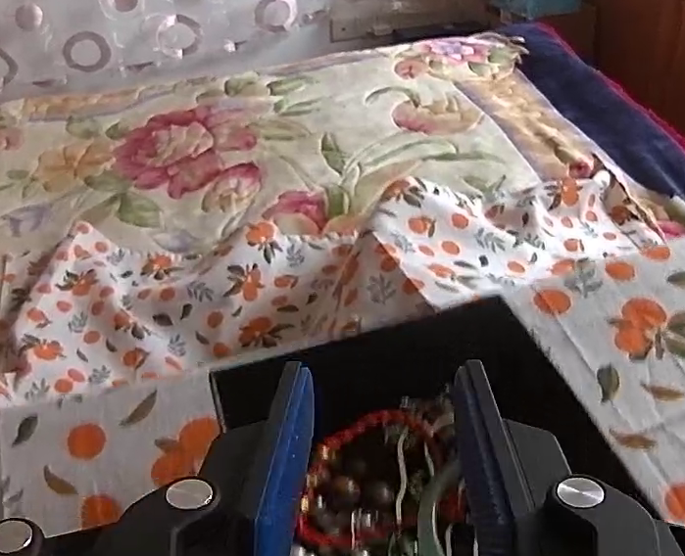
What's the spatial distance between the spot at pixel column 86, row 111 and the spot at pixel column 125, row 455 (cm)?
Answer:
110.2 centimeters
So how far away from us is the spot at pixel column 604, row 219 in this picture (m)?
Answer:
0.794 meters
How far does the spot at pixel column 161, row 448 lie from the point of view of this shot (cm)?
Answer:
27.2 centimeters
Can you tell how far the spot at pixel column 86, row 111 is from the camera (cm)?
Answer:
117.7 centimeters
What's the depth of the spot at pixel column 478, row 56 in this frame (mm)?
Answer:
1271 millimeters
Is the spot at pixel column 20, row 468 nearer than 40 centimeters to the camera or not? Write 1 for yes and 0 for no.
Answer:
1
